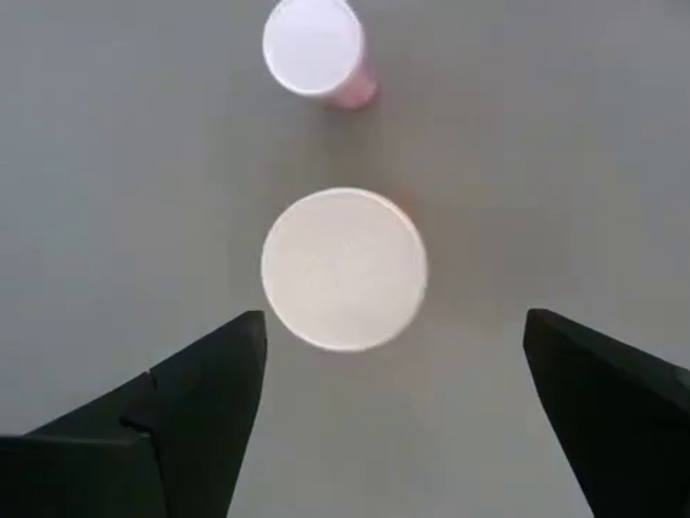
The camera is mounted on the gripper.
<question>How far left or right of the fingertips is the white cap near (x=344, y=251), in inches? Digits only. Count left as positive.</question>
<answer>0.6</answer>
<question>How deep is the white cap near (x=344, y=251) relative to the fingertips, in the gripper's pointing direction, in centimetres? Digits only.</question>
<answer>2.1</answer>
